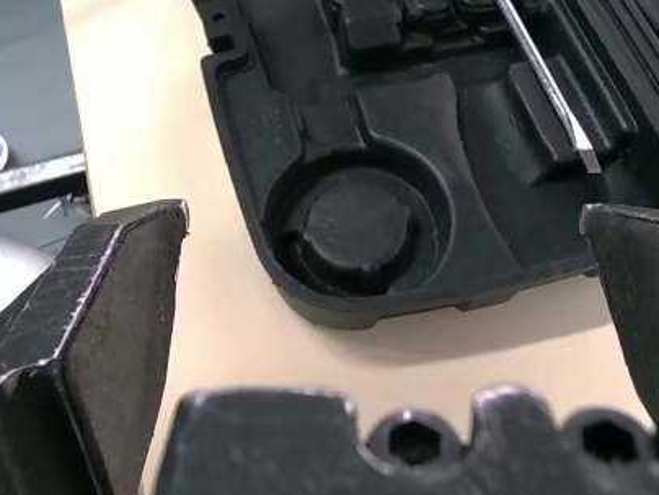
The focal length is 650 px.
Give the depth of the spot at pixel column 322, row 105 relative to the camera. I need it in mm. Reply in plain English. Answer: Depth: 228 millimeters.
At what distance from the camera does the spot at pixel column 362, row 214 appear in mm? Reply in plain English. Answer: Maybe 207 millimeters.
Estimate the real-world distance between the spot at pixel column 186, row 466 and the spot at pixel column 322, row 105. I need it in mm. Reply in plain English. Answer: That's roughly 192 millimeters.
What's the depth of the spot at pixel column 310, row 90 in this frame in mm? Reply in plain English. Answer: Maybe 244 millimeters.
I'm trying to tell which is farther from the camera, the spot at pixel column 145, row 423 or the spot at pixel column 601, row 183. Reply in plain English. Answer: Looks like the spot at pixel column 601, row 183.
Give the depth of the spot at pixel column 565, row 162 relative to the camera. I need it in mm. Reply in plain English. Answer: Looks like 216 millimeters.
